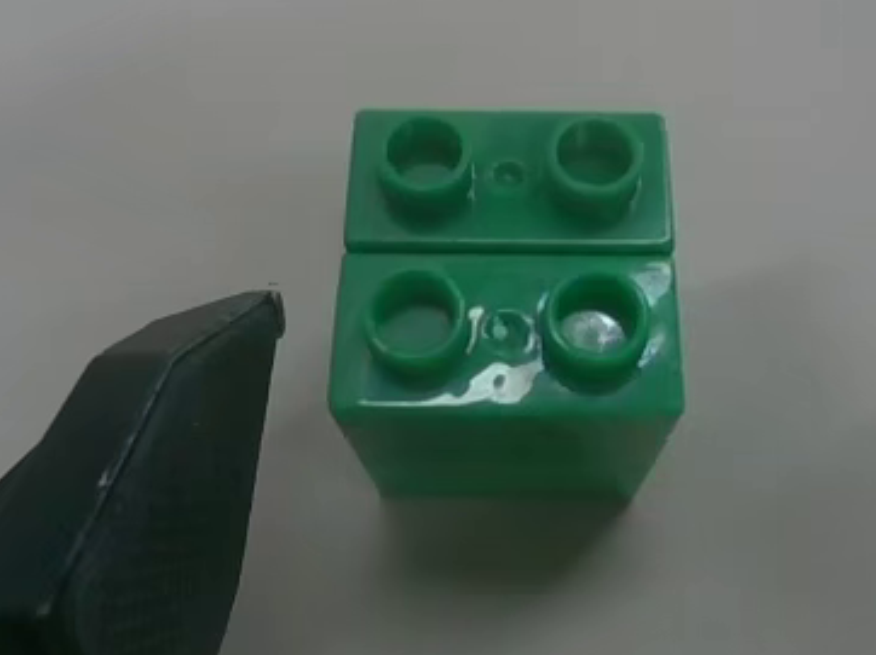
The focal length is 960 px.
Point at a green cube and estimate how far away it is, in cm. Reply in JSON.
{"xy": [511, 305], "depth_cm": 9.5}
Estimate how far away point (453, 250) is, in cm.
9.9
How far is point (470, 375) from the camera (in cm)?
9.2
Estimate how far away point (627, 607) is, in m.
0.109
